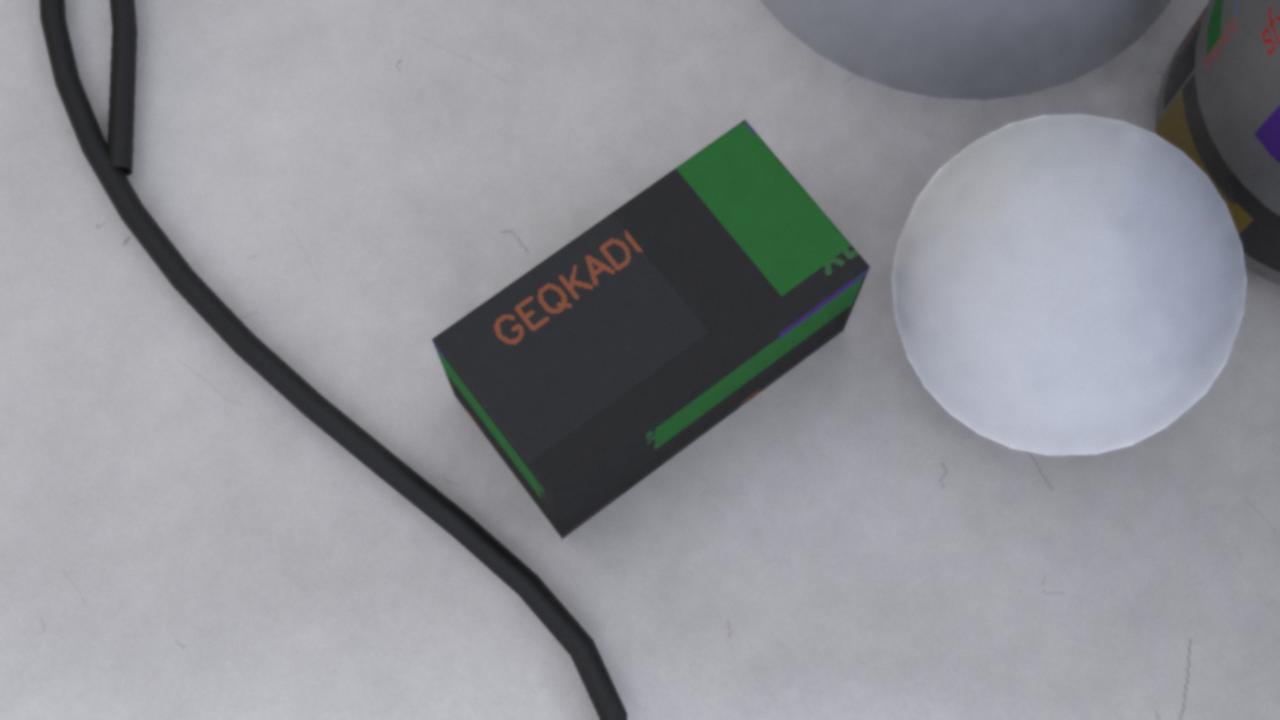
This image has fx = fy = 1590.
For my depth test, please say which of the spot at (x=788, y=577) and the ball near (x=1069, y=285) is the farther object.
The spot at (x=788, y=577).
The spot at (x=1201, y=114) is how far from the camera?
32.5 cm.
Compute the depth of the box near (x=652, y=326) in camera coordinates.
30.1 cm.
